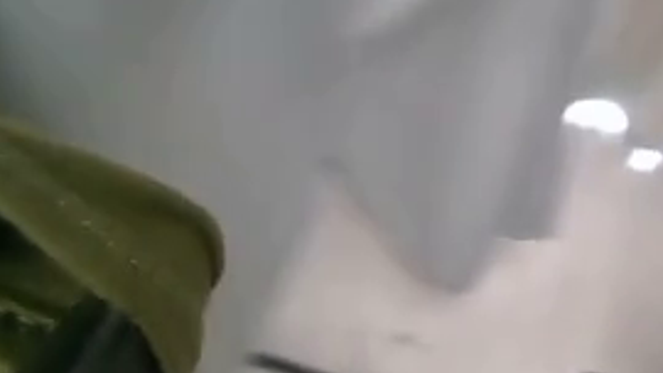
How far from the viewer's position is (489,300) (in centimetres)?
117.7

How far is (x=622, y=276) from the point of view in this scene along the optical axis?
1214 millimetres

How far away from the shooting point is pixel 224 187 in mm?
502

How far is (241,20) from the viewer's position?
40.8 cm

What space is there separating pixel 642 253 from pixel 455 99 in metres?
0.782

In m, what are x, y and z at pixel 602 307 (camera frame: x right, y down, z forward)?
(0.422, 0.186, 1.181)

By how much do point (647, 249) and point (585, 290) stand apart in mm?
144

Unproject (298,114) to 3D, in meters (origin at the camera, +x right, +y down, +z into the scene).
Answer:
(-0.019, -0.044, 0.505)

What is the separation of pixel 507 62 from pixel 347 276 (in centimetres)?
65.5

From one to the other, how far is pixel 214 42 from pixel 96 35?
0.067 meters

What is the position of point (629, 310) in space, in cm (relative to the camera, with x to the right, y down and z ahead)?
(46.7, 19.1, 118.1)

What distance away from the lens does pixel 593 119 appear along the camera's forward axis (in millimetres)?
1380

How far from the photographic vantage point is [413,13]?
0.491 meters

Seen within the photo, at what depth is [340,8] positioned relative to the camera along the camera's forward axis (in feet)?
1.477

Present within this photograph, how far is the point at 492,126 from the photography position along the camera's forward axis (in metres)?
0.636

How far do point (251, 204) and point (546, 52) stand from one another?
0.242m

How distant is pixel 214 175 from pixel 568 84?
301 mm

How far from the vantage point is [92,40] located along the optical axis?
0.355m
